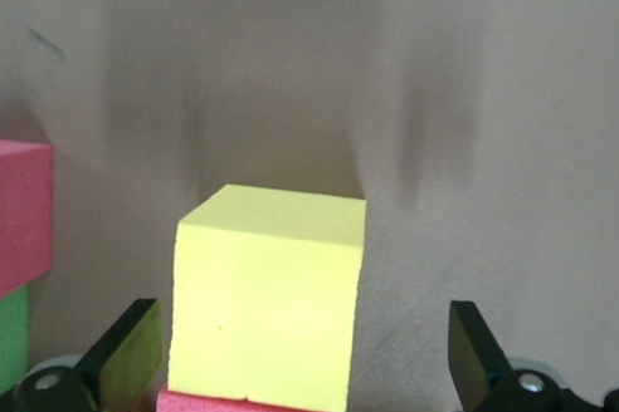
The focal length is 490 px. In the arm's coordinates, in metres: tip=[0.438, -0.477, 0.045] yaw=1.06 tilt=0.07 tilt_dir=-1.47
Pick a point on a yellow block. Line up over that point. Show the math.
Yellow block: at (269, 259)
Going straight down, the gripper lands at: (305, 328)
Gap right in the picture ≈ -0.010 m
Gap up in the picture ≈ 0.026 m
Picture right, in the arm's axes = (cos(yaw), sin(yaw)) = (cos(1.06), sin(1.06)) = (0.489, 0.872)
Picture up, in the arm's axes = (-sin(yaw), cos(yaw)) = (-0.872, 0.489)
Move = gap right × picture right + gap up × picture up = -0.010 × (0.489, 0.872) + 0.026 × (-0.872, 0.489) = (-0.028, 0.004) m
Goal = tip + move = (0.438, -0.477) + (-0.028, 0.004) = (0.410, -0.473) m
Distance to move = √((-0.028)² + 0.004²) = 0.028 m
Lined up already (within 0.02 m)? 0.028 ≥ 0.02, so no
